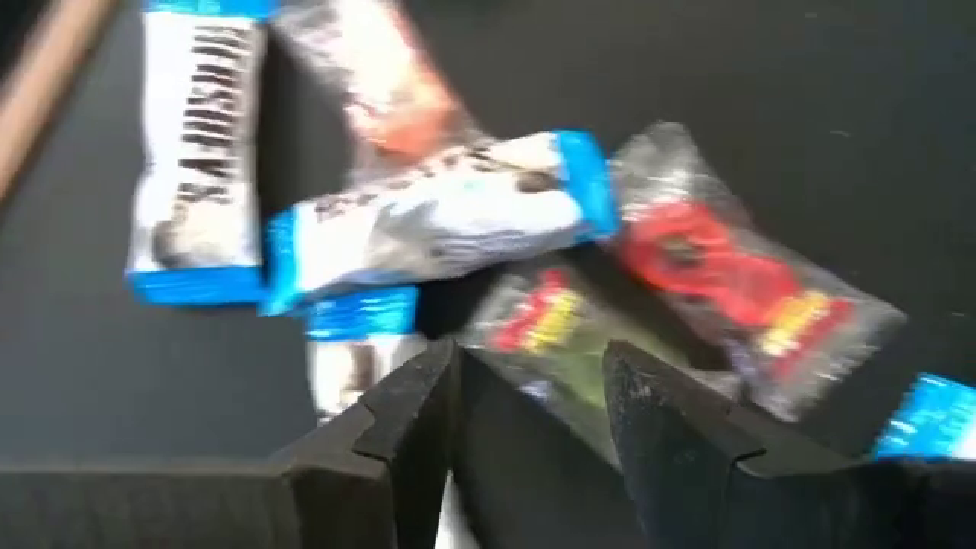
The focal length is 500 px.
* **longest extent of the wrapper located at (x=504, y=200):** 94 mm
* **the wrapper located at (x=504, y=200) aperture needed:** 30 mm
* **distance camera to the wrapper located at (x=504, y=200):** 123 mm
